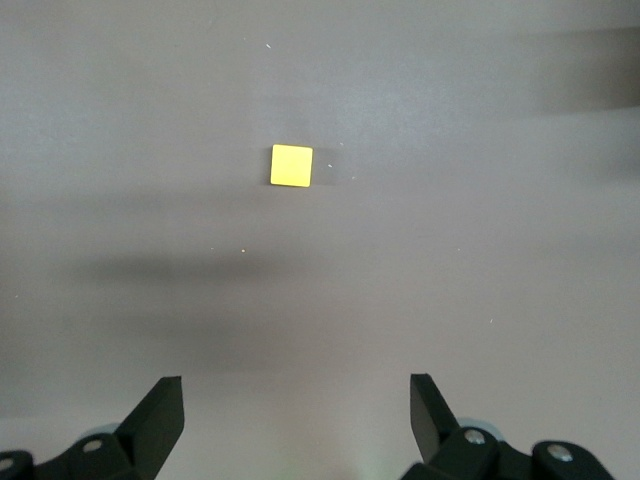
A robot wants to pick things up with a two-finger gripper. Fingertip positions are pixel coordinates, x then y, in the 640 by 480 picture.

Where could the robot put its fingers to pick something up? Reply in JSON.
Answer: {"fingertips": [[266, 162], [318, 168]]}

